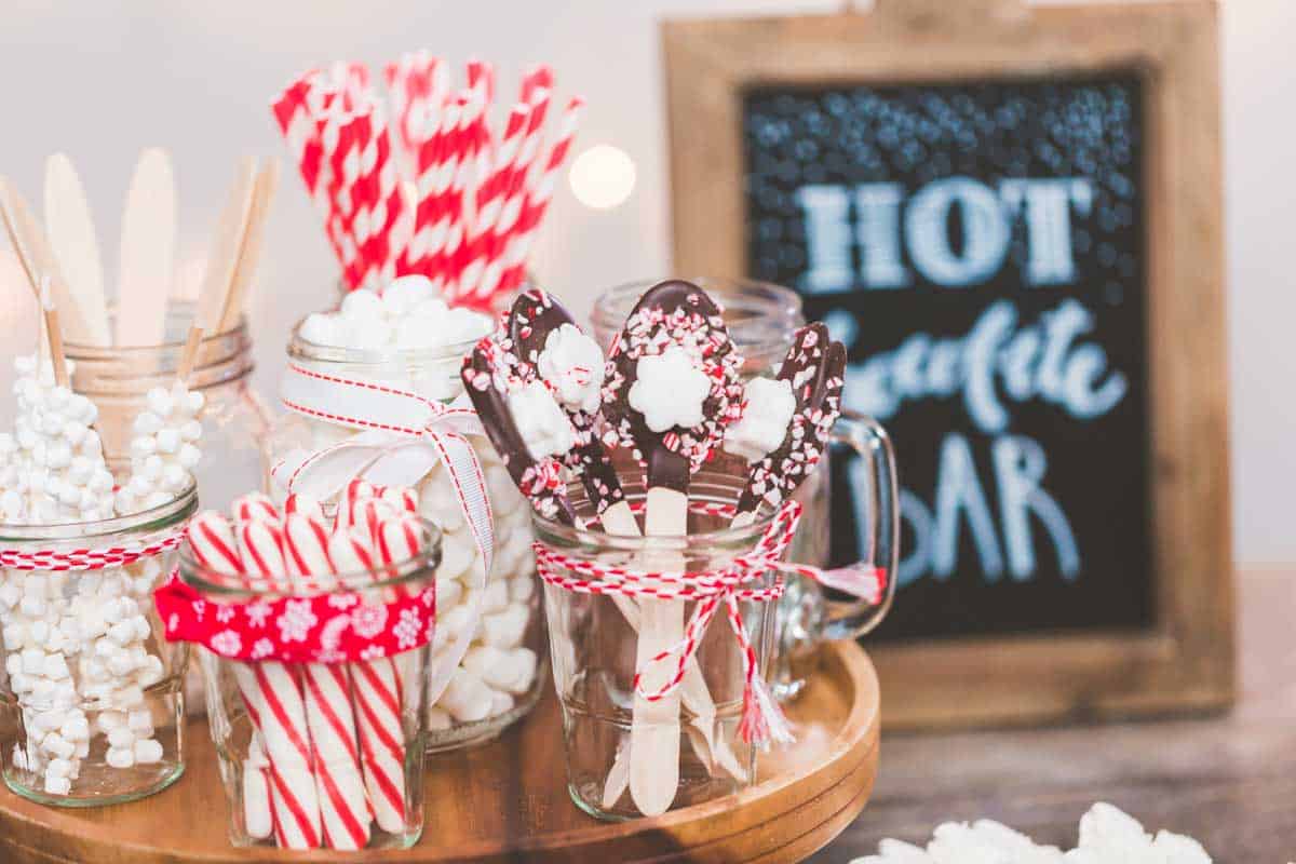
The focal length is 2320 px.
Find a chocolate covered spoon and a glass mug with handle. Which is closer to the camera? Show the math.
Chocolate covered spoon: pixel (673, 444), depth ≈ 70.2 cm
Glass mug with handle: pixel (811, 543), depth ≈ 84.6 cm
Depths: 70.2 < 84.6
Answer: chocolate covered spoon
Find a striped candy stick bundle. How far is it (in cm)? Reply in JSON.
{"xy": [319, 703], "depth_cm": 69.1}
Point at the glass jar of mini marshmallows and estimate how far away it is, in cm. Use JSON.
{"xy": [343, 450], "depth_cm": 74.9}
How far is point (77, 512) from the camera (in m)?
0.722
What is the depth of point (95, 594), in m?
0.731
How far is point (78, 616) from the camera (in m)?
0.729
